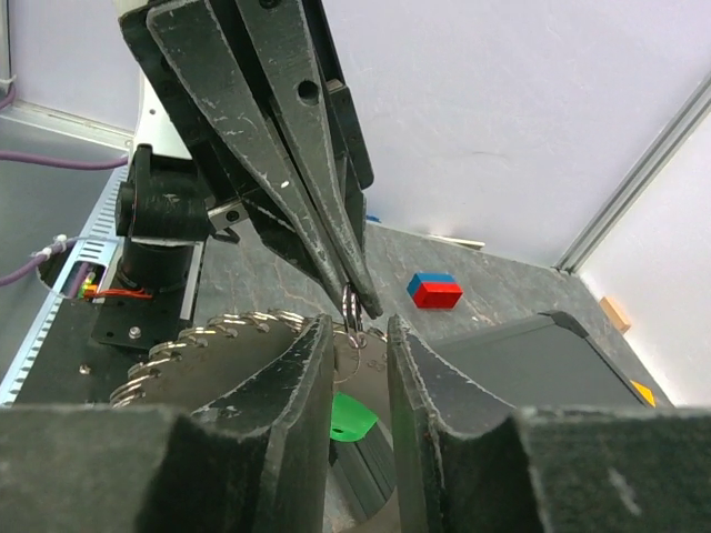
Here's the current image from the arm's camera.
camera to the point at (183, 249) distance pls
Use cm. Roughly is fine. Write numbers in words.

Forty-seven centimetres.

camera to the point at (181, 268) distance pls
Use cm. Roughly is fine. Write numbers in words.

Forty-nine centimetres.

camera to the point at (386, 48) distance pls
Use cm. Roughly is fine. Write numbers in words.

Sixty-nine centimetres.

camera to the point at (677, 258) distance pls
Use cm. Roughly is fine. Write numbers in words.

Seventy-nine centimetres.

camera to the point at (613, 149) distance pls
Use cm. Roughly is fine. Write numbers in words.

Eighty-four centimetres.

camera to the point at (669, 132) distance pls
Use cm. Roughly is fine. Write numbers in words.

Eighty-two centimetres.

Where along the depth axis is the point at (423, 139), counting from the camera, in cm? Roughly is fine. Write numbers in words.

Seventy-nine centimetres.

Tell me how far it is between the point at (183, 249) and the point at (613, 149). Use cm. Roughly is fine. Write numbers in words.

Seventy-five centimetres.

